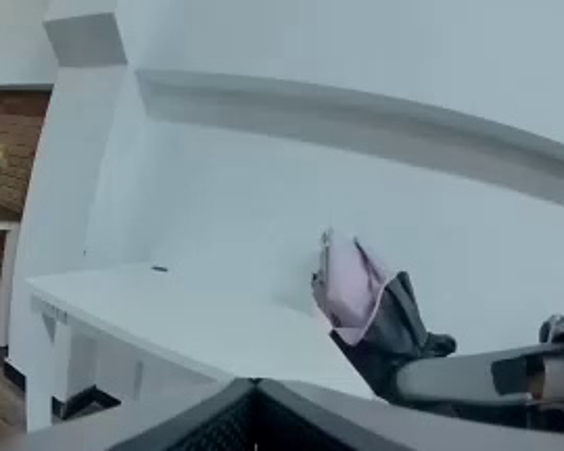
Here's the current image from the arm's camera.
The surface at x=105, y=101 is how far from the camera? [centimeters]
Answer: 104.2
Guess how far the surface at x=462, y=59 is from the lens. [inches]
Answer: 34.5
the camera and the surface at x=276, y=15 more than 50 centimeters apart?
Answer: yes
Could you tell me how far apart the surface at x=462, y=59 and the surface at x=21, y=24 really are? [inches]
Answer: 85.1
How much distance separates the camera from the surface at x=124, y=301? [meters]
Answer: 0.696
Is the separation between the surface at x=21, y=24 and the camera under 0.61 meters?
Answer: no
